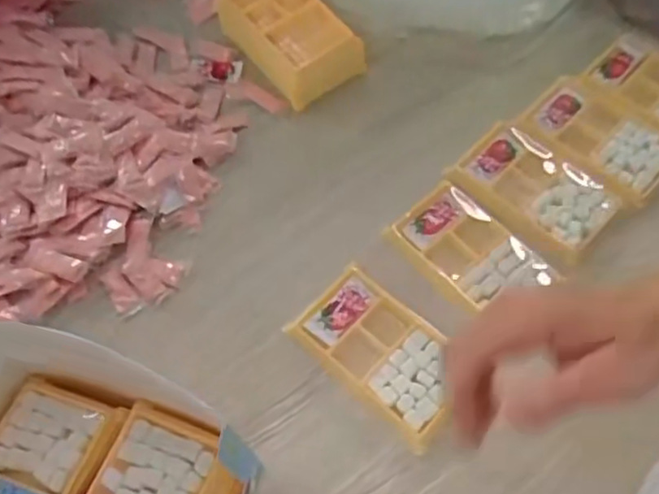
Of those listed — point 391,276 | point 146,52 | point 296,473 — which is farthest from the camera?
point 146,52

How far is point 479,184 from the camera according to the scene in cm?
55.4

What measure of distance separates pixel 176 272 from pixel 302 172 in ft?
0.47

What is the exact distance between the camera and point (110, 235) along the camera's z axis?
545mm

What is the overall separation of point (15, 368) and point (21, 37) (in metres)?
0.40

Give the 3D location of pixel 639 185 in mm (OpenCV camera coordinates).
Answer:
(266, -53, 545)

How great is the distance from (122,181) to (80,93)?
108 millimetres

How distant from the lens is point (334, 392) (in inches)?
19.01

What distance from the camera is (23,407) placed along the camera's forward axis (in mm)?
438

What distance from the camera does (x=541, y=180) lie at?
547 mm

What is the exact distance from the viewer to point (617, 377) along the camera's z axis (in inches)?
11.74

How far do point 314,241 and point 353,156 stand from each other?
0.09 m

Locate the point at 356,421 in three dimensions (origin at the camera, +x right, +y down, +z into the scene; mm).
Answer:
(20, 127, 474)

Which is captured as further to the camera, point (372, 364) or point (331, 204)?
point (331, 204)

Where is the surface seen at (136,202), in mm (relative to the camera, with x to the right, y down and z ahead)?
(-167, -38, 560)

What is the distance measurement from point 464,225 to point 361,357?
140mm

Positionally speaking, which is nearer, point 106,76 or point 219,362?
point 219,362

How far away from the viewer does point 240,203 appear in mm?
579

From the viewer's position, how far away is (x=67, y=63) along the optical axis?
0.62 m

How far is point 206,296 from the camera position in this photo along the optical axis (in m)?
0.54

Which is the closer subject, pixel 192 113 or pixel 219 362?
pixel 219 362

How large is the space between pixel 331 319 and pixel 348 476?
0.11m

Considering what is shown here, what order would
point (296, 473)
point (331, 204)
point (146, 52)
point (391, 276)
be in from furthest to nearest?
point (146, 52)
point (331, 204)
point (391, 276)
point (296, 473)
